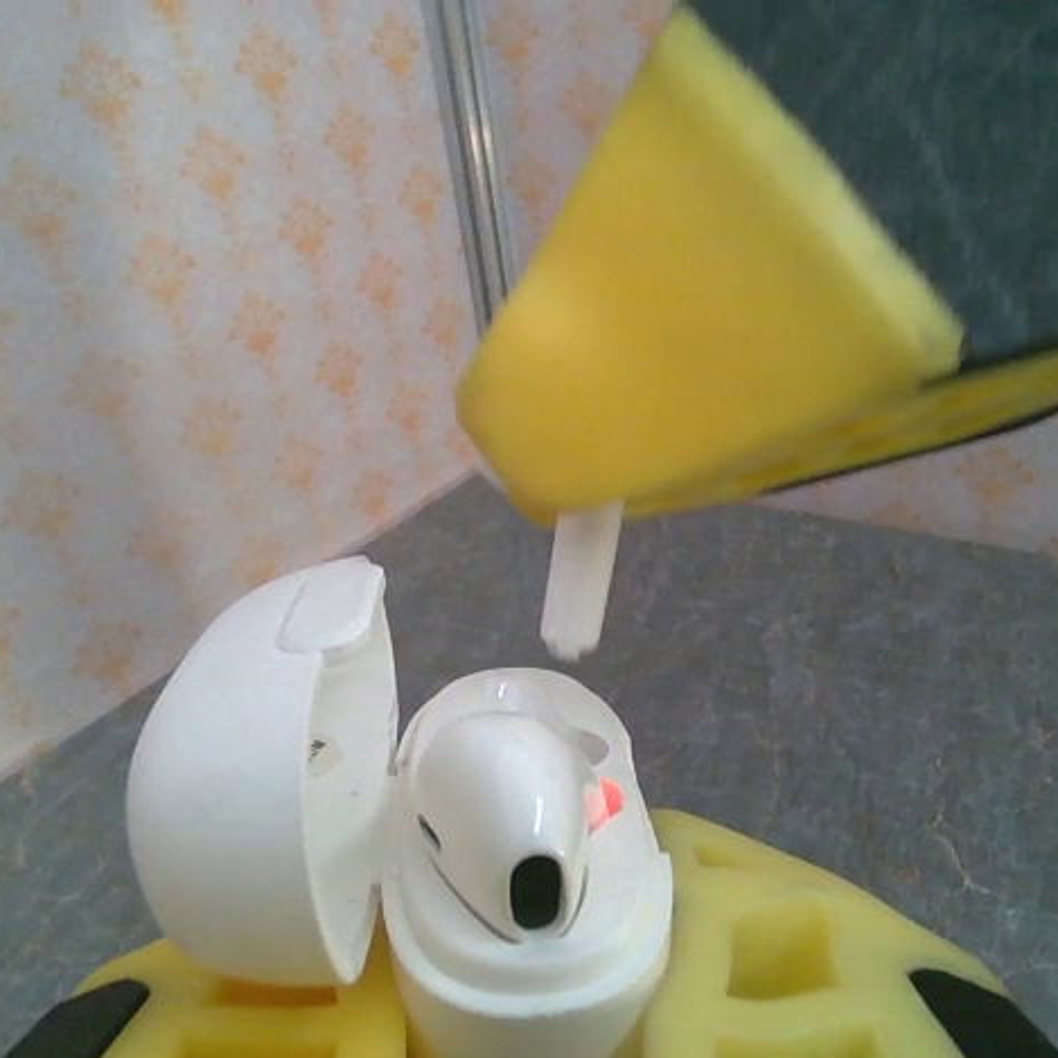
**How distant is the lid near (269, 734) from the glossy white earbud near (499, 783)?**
Approximately 1.5 cm

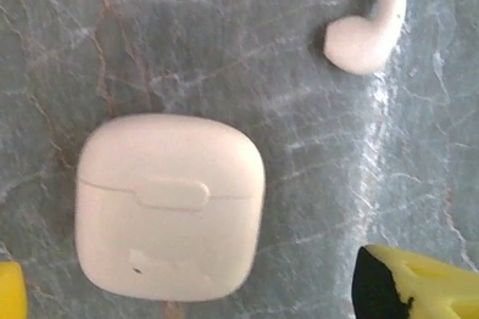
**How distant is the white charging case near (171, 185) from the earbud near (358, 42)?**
Approximately 5.8 cm

